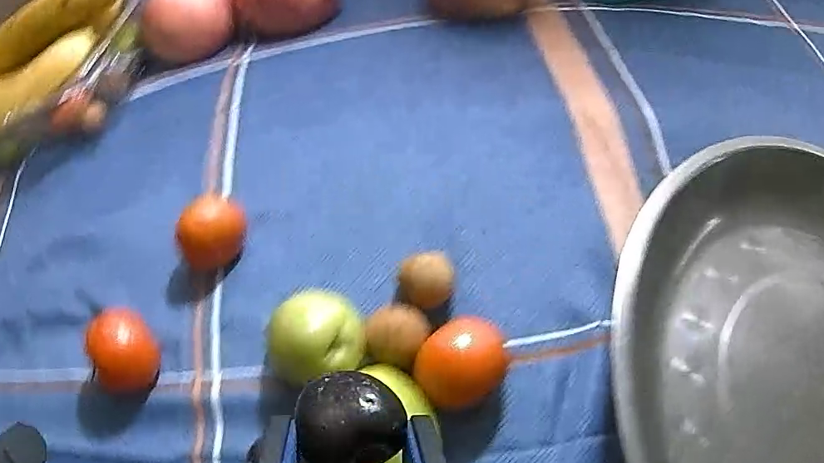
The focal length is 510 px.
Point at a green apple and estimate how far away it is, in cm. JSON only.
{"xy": [317, 334], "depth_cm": 19.2}
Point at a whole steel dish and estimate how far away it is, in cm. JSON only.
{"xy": [732, 357], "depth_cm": 18.2}
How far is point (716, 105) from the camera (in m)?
0.229
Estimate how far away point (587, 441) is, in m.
0.186
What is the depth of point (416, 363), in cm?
19.7
